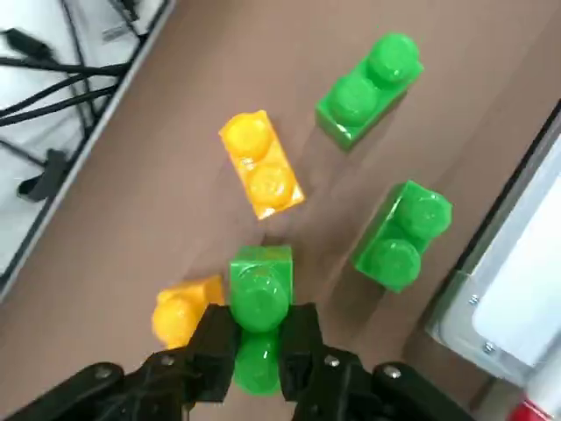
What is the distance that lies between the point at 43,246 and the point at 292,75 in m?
0.234

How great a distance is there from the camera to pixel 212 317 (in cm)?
13.2

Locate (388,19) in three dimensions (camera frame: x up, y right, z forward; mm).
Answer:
(138, 75, 239)

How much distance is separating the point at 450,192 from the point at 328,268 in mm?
101

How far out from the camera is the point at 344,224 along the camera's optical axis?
242 millimetres

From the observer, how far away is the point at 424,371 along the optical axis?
0.774 ft

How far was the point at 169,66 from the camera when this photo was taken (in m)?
0.255

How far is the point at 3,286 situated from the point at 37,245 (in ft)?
0.146

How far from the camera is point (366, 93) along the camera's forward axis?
18.7cm

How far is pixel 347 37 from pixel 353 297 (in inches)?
7.36

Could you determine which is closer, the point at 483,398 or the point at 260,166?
the point at 260,166

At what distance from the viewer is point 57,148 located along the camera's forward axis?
0.885 ft

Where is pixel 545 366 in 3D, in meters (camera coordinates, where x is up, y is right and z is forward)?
(-0.089, 0.153, 0.196)

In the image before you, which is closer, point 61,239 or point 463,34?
point 463,34

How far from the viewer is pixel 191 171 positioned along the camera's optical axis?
25.3 centimetres

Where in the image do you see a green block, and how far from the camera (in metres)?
(261, 299), 0.130 metres

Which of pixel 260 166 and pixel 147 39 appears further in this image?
pixel 147 39

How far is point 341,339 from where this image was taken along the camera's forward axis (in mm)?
242
